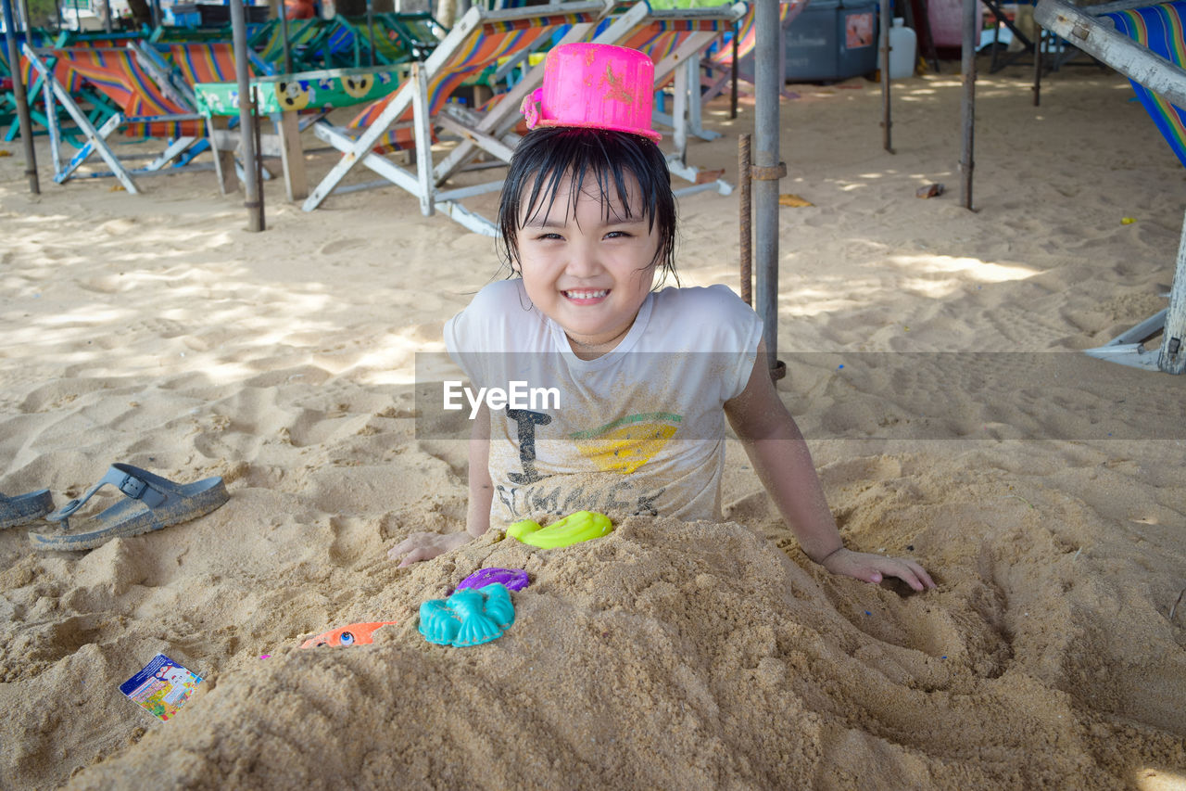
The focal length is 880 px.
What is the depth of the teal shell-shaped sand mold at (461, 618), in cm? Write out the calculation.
Opposite edges: (418, 626), (514, 609)
Actual size: about 13.4 cm
Size in pixels = sqrt((514 - 418)^2 + (626 - 609)^2) = 97 px
Distance from the camera = focal length * actual size / size in pixels = 880 * 13.4 / 97 = 121.6 cm
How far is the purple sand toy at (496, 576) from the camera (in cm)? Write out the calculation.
Opposite edges: (459, 583), (528, 585)
Actual size: about 10.6 cm
Size in pixels = sqrt((528 - 459)^2 + (585 - 583)^2) = 69 px
Distance from the camera = focal length * actual size / size in pixels = 880 * 10.6 / 69 = 135.2 cm
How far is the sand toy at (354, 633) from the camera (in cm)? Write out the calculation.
Opposite edges: (300, 647), (396, 622)
Actual size: about 16.0 cm
Size in pixels = sqrt((396 - 300)^2 + (647 - 622)^2) = 99 px
Distance from the camera = focal length * actual size / size in pixels = 880 * 16.0 / 99 = 142.2 cm
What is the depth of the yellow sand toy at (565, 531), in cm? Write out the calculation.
Opposite edges: (507, 535), (610, 519)
Actual size: about 18.2 cm
Size in pixels = sqrt((610 - 507)^2 + (535 - 519)^2) = 104 px
Distance from the camera = focal length * actual size / size in pixels = 880 * 18.2 / 104 = 154.0 cm
